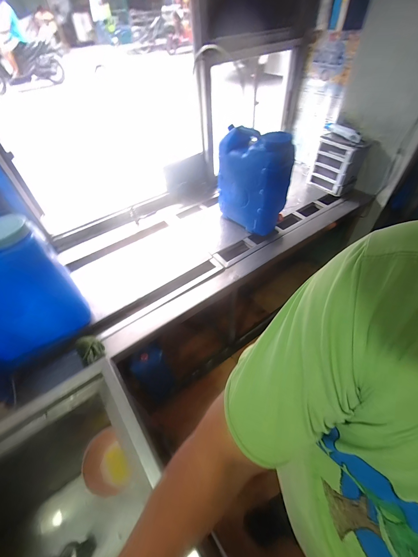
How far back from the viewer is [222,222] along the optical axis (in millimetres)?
1391

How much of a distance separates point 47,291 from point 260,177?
92.2 cm

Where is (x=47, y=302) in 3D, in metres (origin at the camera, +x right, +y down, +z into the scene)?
(-0.555, 0.081, 0.854)

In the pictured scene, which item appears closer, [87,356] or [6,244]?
[6,244]

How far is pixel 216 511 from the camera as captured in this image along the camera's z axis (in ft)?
0.93

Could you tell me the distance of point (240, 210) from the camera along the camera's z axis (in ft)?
4.09

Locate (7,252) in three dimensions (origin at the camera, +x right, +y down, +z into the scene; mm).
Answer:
(-581, -76, 716)

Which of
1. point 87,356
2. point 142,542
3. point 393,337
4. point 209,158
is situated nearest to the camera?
point 393,337

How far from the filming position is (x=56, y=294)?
869 mm

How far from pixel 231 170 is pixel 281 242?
1.407 feet

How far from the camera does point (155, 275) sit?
1510 mm

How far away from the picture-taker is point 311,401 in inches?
8.04

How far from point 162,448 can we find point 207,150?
4.782 feet

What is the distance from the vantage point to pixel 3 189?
3.532 feet

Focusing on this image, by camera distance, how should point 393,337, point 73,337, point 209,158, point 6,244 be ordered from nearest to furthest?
1. point 393,337
2. point 6,244
3. point 73,337
4. point 209,158

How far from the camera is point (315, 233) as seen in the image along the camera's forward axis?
53.66 inches

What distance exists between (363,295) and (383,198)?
5.807ft

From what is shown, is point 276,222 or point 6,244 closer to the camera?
point 6,244

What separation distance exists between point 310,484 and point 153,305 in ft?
2.61

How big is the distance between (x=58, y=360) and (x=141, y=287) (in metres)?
0.64

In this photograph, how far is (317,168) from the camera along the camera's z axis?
157.8 cm

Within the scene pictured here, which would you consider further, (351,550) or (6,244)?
(6,244)

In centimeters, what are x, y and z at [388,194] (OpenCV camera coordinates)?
(111.3, -52.3, 154.0)
